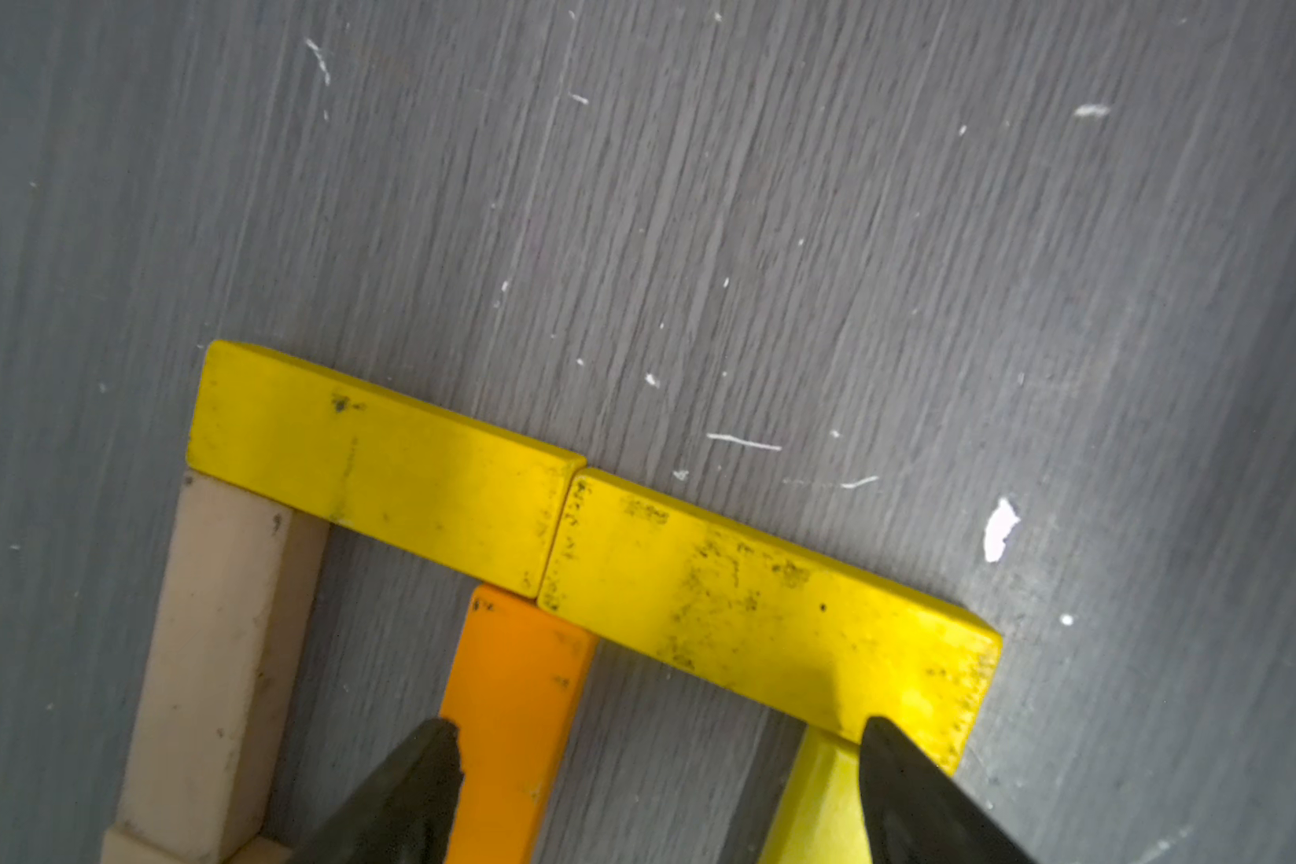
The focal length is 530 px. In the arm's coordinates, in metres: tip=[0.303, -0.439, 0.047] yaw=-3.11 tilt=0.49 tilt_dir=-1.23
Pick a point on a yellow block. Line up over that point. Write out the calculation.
Yellow block: pixel (759, 611)
Going straight down, the gripper lands at: (664, 682)
Offset right in the picture: about 0.021 m
Offset up in the picture: about 0.021 m
Picture right, in the arm's axes = (cos(yaw), sin(yaw)) = (cos(-3.11), sin(-3.11)) = (-1.000, -0.032)
Picture up, in the arm's axes = (-sin(yaw), cos(yaw)) = (0.032, -1.000)
Move = offset right * picture right + offset up * picture up = 0.021 * (-1.000, -0.032) + 0.021 * (0.032, -1.000) = (-0.020, -0.022) m
Target = tip + move = (0.303, -0.439) + (-0.020, -0.022) = (0.283, -0.461) m
Distance to move = sqrt((-0.020)^2 + (-0.022)^2) = 0.030 m
Lined up already (within 0.02 m)? 0.030 >= 0.02, so no
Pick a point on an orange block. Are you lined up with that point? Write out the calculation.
Orange block: pixel (511, 737)
Going straight down, the gripper lands at: (664, 682)
Offset right in the picture: about -0.032 m
Offset up in the picture: about -0.007 m
Picture right, in the arm's axes = (cos(yaw), sin(yaw)) = (cos(-3.11), sin(-3.11)) = (-1.000, -0.032)
Picture up, in the arm's axes = (-sin(yaw), cos(yaw)) = (0.032, -1.000)
Move = offset right * picture right + offset up * picture up = -0.032 * (-1.000, -0.032) + (-0.007) * (0.032, -1.000) = (0.032, 0.008) m
Target = tip + move = (0.303, -0.439) + (0.032, 0.008) = (0.335, -0.431) m
Distance to move = sqrt(0.032^2 + 0.008^2) = 0.033 m
Lined up (within 0.02 m)? 0.033 >= 0.02, so no
